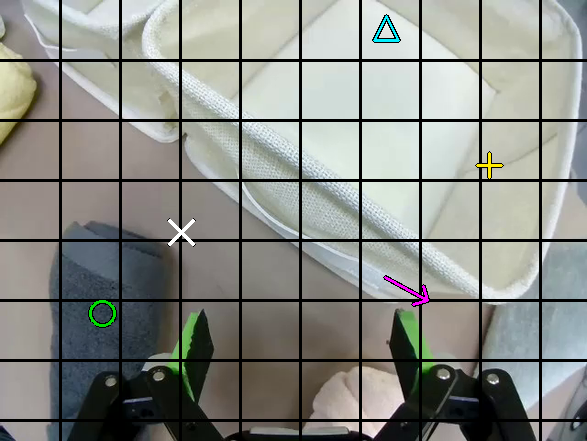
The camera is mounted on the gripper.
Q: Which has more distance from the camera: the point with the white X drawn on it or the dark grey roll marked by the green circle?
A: The point with the white X drawn on it, it's more distant.
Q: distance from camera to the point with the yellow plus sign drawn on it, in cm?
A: Close to 24.3cm.
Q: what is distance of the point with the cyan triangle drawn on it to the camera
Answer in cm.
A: The camera is 30.4cm from the point with the cyan triangle drawn on it.
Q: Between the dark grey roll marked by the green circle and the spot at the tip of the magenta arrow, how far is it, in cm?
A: That's roughly 24.5cm.
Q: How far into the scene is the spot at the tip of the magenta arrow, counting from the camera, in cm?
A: Approximately 26.5cm.
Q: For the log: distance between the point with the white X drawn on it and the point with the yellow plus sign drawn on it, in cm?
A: ~25.5cm
